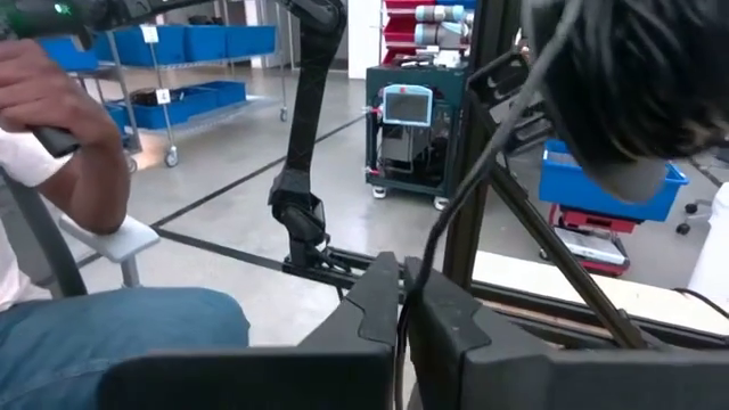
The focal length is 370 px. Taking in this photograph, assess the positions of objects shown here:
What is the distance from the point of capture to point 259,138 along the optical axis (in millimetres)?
3902

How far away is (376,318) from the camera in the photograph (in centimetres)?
6.8

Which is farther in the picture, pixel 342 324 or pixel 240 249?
pixel 240 249

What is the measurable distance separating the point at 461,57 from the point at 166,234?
6.688 feet

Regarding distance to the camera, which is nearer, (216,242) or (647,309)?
(647,309)

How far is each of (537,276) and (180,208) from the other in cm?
239.4

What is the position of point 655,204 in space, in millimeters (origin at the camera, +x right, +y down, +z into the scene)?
(1268, -11, 1601)

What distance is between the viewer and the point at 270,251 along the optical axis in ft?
6.623

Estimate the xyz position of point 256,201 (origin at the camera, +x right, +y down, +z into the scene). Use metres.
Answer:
(-0.762, -0.041, 2.568)

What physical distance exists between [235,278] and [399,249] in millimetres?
863

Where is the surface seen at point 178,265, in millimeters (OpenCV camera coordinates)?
(-969, 304, 1890)

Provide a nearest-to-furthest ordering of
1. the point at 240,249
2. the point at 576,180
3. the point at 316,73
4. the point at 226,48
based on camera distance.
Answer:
the point at 316,73
the point at 576,180
the point at 240,249
the point at 226,48

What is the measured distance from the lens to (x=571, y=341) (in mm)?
470

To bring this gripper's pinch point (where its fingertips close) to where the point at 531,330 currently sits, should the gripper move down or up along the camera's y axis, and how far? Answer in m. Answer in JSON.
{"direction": "down", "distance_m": 0.146}

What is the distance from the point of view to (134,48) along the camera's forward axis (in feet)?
9.382

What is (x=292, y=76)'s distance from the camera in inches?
221.19

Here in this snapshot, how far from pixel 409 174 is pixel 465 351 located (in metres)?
2.575

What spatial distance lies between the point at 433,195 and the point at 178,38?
241.3cm

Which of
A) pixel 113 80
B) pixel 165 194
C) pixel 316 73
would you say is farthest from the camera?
pixel 113 80

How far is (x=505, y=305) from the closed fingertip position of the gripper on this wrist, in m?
0.483

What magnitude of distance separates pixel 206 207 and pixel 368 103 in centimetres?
128.3

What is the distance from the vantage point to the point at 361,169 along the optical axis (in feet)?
10.202

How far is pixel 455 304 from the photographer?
7.4 cm

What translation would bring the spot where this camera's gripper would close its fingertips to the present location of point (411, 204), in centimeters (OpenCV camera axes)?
(29.9, -3.5, 240.9)

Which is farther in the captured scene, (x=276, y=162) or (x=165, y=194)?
(x=276, y=162)

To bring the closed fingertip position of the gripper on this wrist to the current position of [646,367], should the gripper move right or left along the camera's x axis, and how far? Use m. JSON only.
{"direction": "right", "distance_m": 0.017}

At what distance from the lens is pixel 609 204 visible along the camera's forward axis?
1.681 m
